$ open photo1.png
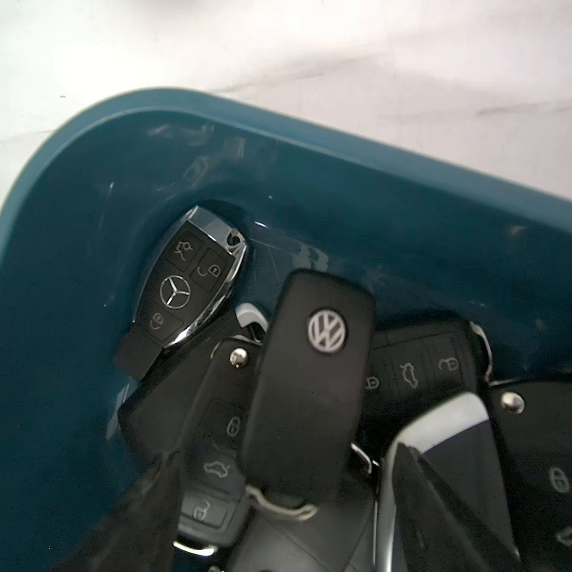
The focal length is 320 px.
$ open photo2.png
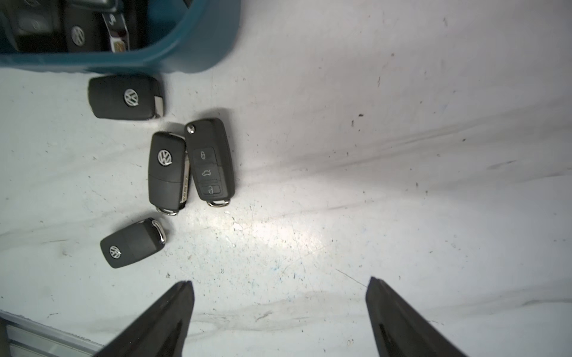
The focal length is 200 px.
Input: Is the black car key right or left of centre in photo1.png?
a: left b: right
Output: a
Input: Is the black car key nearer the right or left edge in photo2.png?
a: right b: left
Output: b
